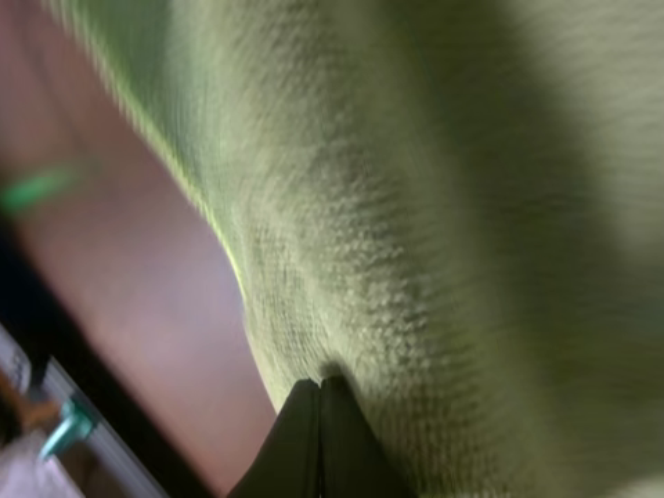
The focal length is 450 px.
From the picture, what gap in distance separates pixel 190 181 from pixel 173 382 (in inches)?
4.75

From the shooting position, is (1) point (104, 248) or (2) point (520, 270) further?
(1) point (104, 248)

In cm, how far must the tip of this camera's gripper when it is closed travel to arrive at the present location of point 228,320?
6.5

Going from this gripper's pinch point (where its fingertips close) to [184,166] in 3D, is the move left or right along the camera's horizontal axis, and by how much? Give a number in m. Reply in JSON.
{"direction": "left", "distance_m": 0.036}

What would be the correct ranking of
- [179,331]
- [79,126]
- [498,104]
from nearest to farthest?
[498,104] < [79,126] < [179,331]

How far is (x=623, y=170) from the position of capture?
6.4cm

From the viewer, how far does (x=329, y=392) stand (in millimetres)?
84

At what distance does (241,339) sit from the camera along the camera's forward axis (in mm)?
153

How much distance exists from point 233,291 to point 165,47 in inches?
2.83

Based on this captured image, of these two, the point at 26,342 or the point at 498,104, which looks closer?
the point at 498,104

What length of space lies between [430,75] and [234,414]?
16.0cm

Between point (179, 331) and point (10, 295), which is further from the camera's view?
point (10, 295)

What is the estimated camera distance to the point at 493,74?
66mm

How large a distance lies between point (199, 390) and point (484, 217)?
0.160 metres

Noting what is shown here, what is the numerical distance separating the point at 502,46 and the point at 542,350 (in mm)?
52

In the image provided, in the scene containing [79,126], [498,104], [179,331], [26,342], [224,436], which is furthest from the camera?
[26,342]

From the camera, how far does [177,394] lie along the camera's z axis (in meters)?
0.212

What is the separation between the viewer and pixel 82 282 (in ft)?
0.696

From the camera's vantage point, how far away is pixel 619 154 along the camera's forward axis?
6.3 cm

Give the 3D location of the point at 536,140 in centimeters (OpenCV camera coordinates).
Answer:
(3.0, -1.6, 6.8)

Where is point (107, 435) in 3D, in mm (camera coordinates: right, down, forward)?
(-131, 108, 254)

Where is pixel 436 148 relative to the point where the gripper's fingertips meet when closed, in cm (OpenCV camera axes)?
(2.1, -5.1, -2.1)

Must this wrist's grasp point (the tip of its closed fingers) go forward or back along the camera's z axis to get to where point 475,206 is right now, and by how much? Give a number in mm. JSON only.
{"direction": "back", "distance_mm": 19}

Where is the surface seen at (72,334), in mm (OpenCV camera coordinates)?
(-152, 50, 255)

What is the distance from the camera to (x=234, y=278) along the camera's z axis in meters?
0.137

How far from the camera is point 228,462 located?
0.217m

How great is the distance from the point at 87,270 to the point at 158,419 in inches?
3.95
